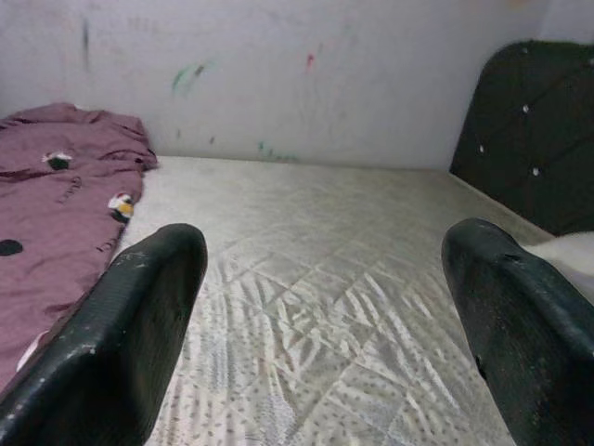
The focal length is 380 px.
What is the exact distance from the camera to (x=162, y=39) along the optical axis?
1.21 metres

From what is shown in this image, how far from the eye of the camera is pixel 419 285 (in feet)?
2.75

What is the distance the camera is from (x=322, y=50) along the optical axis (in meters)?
1.33

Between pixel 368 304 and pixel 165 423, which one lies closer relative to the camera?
pixel 165 423

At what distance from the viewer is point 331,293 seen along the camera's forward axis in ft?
2.52

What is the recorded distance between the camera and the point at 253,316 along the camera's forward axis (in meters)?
0.68

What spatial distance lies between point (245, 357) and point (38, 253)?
1.526 ft

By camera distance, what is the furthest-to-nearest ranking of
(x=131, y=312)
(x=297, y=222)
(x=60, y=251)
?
(x=297, y=222) → (x=60, y=251) → (x=131, y=312)

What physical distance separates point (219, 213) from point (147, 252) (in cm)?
95.1

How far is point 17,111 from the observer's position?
3.928 ft

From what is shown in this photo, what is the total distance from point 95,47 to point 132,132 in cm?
27.5

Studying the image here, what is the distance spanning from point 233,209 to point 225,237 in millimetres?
154

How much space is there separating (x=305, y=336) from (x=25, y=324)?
1.421 ft

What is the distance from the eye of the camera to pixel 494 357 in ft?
0.25

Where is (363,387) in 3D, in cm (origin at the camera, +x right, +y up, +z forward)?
(9.8, -25.1, 57.3)

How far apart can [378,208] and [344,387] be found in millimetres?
712

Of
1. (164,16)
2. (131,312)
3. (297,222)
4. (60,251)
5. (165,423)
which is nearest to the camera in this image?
(131,312)

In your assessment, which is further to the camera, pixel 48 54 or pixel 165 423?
pixel 48 54

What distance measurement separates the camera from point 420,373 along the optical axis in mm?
612

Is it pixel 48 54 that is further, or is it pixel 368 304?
pixel 48 54

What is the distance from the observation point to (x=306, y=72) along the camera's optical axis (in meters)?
1.35

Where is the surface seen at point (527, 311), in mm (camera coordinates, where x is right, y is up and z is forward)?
(40, -16, 66)

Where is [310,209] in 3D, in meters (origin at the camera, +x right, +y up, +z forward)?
(0.033, 0.040, 1.111)
